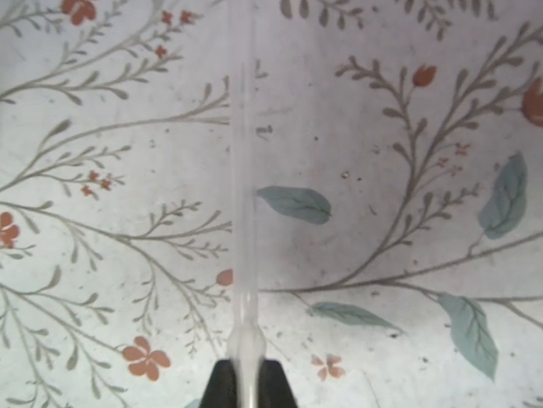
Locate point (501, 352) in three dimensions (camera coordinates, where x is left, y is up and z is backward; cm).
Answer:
(-7.1, -4.2, -12.3)

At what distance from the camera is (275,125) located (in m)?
0.115

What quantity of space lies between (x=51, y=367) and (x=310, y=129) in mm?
140

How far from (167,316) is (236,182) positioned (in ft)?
0.182

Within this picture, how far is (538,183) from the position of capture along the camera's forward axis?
0.108 m

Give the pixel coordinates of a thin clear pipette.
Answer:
[242, 136]

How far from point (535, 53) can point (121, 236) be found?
0.455 ft

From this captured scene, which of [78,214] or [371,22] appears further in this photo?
[78,214]

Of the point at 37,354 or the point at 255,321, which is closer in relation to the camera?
the point at 255,321

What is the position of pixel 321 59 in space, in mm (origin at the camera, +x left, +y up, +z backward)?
(-15, 41, -108)

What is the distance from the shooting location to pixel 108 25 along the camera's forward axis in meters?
0.114

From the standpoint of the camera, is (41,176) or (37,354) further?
(37,354)

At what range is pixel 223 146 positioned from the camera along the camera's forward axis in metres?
0.119

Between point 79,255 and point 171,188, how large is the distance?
0.047 meters

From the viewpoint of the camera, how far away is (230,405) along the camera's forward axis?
8.0 centimetres

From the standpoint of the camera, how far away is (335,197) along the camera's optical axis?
11.8cm

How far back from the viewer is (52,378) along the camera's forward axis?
154 millimetres

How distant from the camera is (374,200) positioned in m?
0.116
